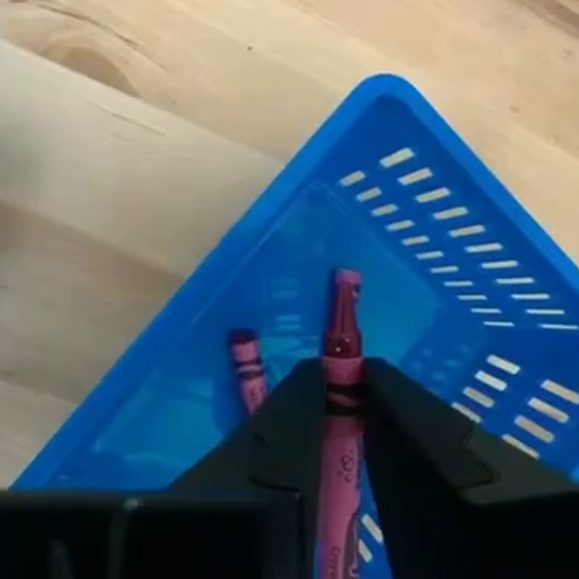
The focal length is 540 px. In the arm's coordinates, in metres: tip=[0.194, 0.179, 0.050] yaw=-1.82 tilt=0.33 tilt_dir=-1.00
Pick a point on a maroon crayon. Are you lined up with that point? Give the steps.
Maroon crayon: pixel (338, 357)
Spot straight below the gripper: (283, 319)
Error right in the image: about -0.004 m
Error up in the image: about 0.006 m (measured in the arm's xy plane; from this camera angle, the point appears below the landing spot)
Image right, in the arm's axes = (cos(yaw), sin(yaw)) = (cos(-1.82), sin(-1.82)) = (-0.247, -0.969)
Image up, in the arm's axes = (-sin(yaw), cos(yaw)) = (0.969, -0.247)
Move = error right * image right + error up * image up = -0.004 * (-0.247, -0.969) + 0.006 * (0.969, -0.247) = (0.007, 0.002) m
Goal = tip + move = (0.194, 0.179) + (0.007, 0.002) = (0.201, 0.181) m
Distance to move = sqrt(0.007^2 + 0.002^2) = 0.007 m
Lined up (within 0.02 m)? 0.007 < 0.02, so yes
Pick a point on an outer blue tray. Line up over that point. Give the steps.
Outer blue tray: pixel (464, 299)
Spot straight below the gripper: (283, 319)
Error right in the image: about 0.062 m
Error up in the image: about 0.005 m
Image right, in the arm's axes = (cos(yaw), sin(yaw)) = (cos(-1.82), sin(-1.82)) = (-0.247, -0.969)
Image up, in the arm's axes = (-sin(yaw), cos(yaw)) = (0.969, -0.247)
Move = error right * image right + error up * image up = 0.062 * (-0.247, -0.969) + 0.005 * (0.969, -0.247) = (-0.010, -0.061) m
Goal = tip + move = (0.194, 0.179) + (-0.010, -0.061) = (0.184, 0.118) m
Distance to move = sqrt((-0.010)^2 + (-0.061)^2) = 0.062 m
Already lined up (within 0.02 m)? 0.062 >= 0.02, so no
